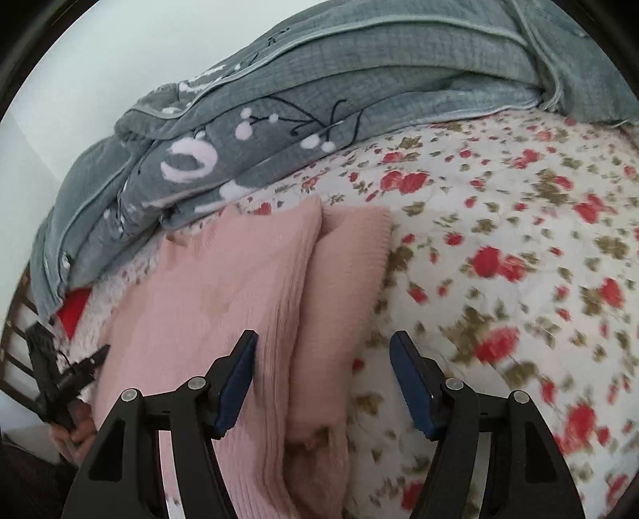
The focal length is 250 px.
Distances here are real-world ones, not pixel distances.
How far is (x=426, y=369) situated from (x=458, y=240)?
0.083 m

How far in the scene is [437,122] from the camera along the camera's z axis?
0.201 meters

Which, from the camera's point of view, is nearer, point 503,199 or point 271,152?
point 503,199

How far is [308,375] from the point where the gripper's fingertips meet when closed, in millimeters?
28

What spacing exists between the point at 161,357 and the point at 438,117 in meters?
0.345

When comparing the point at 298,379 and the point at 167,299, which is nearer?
the point at 298,379

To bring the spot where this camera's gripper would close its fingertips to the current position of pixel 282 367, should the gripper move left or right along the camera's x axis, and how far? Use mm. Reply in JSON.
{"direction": "left", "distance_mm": 20}

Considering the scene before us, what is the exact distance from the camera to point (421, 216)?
0.152m

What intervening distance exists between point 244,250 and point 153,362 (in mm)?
131

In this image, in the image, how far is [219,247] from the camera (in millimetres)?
225

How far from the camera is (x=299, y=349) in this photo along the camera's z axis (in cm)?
11.2

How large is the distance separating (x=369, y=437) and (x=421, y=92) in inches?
11.46

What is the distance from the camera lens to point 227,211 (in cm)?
27.0

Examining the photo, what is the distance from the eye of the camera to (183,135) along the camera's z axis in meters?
0.261

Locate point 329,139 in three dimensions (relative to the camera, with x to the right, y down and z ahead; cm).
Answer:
(0.5, -14.2, 23.7)

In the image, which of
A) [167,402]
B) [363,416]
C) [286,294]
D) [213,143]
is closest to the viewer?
[167,402]

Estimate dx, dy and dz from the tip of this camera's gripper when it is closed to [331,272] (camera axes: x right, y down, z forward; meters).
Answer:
(0.002, -0.036, 0.002)

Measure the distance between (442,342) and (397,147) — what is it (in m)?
0.183

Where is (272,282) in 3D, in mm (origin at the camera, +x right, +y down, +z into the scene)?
(-29, 6, 134)

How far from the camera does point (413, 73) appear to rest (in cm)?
17.5

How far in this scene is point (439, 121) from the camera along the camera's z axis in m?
0.199

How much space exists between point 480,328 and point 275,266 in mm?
115

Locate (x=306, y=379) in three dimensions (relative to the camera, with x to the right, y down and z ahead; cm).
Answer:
(-0.8, 4.9, 10.4)

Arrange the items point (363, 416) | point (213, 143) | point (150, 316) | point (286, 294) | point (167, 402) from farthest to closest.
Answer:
point (213, 143), point (150, 316), point (286, 294), point (363, 416), point (167, 402)

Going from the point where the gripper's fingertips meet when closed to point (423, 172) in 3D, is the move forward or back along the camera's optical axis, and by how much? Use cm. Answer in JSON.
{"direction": "forward", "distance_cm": 4.5}

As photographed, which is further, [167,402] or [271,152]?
[271,152]

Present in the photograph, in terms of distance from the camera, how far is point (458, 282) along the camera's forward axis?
0.116 meters
